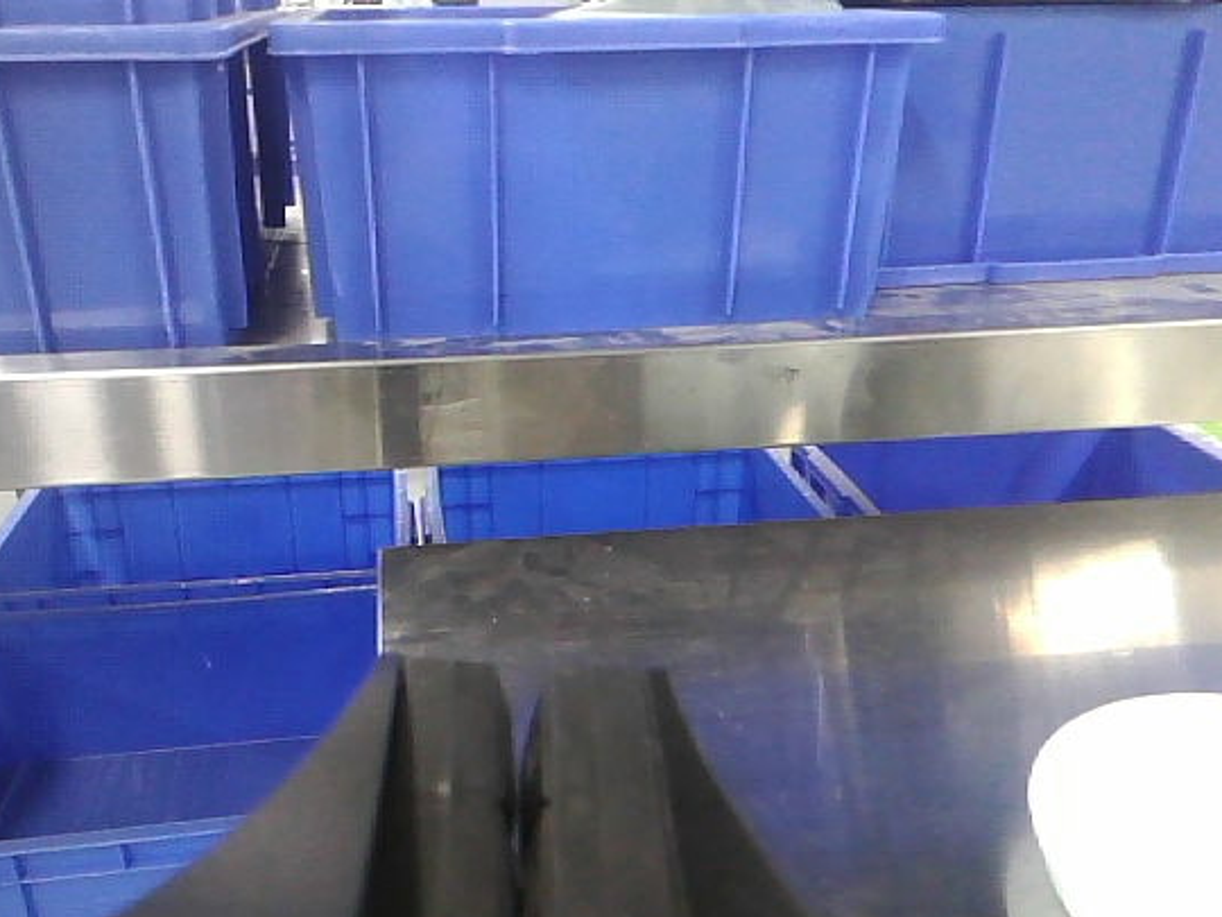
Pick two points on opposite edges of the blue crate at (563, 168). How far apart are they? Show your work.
Real size ≈ 33.0 cm
Opposite edges: (298, 176), (893, 160)
Size in the image = √((893 - 298)² + (176 - 160)²) = 595 px
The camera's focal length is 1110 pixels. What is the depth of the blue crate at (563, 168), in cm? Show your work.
Depth = focal length · real size / size in the image = 1110 · 33.0 / 595 = 61.6 cm
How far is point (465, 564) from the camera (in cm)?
57.7
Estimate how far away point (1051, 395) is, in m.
0.606
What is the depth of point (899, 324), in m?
0.616
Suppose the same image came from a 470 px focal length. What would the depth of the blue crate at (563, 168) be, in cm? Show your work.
Depth = focal length · real size / size in the image = 470 · 33.0 / 595 = 26.1 cm
